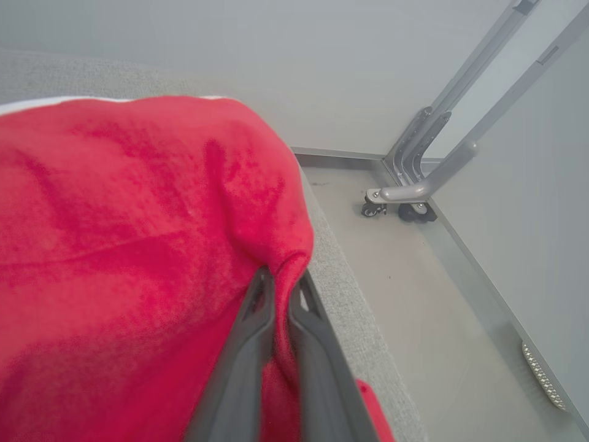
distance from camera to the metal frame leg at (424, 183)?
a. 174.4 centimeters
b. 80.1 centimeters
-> b.
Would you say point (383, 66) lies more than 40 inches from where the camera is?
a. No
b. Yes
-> a.
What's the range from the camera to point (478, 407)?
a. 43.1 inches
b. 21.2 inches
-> b.
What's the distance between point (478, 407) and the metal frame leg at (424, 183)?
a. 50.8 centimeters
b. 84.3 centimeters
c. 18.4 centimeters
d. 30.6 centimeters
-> a.
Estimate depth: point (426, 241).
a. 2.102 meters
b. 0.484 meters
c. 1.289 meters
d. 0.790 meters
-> d.
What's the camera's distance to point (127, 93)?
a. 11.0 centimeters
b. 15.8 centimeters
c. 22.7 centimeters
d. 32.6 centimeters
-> c.
